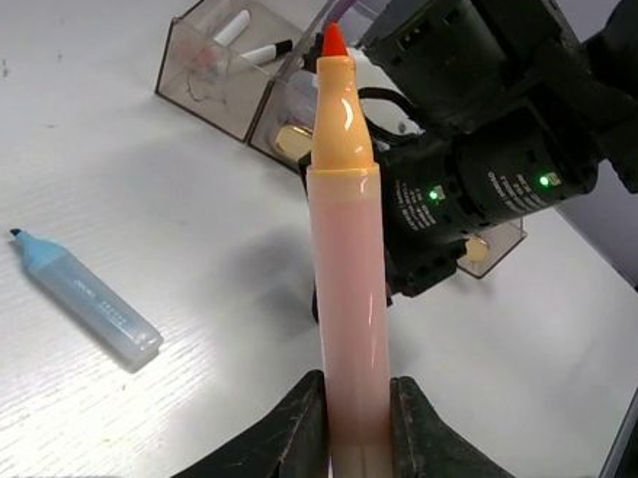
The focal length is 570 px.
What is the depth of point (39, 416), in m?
0.276
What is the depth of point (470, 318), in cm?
48.9
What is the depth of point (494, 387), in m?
0.457
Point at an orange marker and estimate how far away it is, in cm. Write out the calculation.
Location: (352, 286)
Edges: (316, 273), (384, 269)
Size in the image = √((384 - 316)² + (273 - 269)²) = 68 px
Real size ≈ 1.4 cm
Depth = focal length × real size / size in the image = 570 × 1.4 / 68 = 11.7 cm
